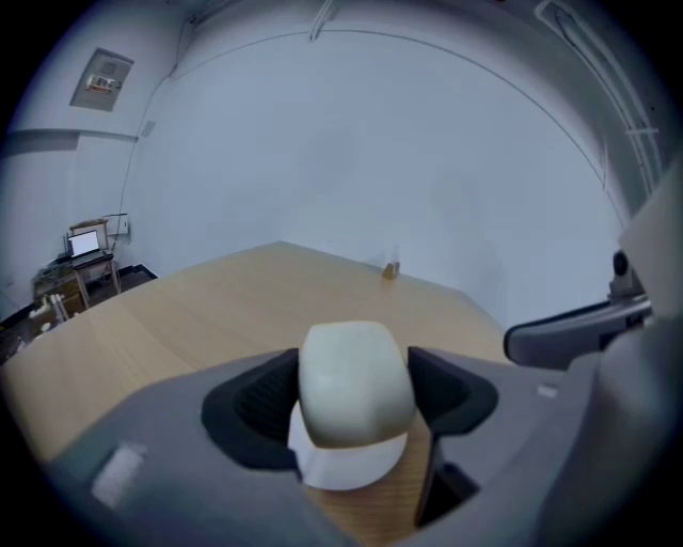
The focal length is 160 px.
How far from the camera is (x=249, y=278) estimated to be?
14.85 inches

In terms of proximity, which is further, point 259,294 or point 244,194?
point 244,194

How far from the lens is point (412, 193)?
63.8 cm

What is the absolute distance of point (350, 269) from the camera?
0.622 metres

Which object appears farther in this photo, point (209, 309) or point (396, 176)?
point (396, 176)

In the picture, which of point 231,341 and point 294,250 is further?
point 294,250

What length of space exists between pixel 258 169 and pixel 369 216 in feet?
1.975

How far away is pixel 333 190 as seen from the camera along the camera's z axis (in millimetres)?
673

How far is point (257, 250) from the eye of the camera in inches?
22.32

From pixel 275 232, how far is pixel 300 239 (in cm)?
13.8

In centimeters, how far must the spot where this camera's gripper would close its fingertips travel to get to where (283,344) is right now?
17.2

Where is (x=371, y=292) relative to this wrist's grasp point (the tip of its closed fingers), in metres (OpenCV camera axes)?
(0.073, 0.008, 0.375)

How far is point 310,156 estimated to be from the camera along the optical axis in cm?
63.3

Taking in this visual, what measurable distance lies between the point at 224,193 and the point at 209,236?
11.24 inches

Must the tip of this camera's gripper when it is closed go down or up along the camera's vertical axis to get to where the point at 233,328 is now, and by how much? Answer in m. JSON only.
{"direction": "down", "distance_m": 0.039}

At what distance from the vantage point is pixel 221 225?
30.65 inches

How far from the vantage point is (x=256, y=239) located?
78.6cm

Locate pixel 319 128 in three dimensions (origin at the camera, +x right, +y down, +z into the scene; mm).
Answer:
(-117, -654, 586)

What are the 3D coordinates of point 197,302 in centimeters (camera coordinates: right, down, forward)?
(-28.2, 5.9, 24.2)

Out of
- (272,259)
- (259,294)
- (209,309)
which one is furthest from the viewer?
(272,259)

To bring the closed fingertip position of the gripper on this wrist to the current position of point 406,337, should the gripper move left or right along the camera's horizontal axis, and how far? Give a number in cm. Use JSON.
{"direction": "right", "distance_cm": 12.1}

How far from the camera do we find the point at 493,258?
0.657m

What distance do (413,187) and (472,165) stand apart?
0.325 metres

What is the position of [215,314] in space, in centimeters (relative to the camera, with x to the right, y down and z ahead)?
(-23.1, 7.5, 23.6)

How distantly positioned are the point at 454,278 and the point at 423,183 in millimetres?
484

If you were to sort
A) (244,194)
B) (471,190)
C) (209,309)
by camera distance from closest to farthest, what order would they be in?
1. (209,309)
2. (471,190)
3. (244,194)

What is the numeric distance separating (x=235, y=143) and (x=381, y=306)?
3.479ft
